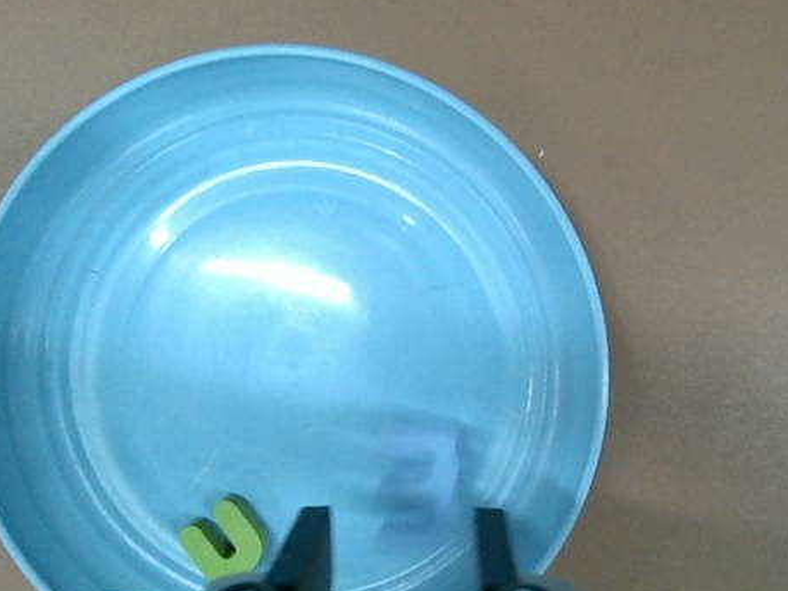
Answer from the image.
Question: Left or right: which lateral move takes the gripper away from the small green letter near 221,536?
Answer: Right

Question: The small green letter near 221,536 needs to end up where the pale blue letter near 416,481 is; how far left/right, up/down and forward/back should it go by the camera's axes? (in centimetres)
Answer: 6.6 cm to the right, 2.0 cm up, 0.3 cm back

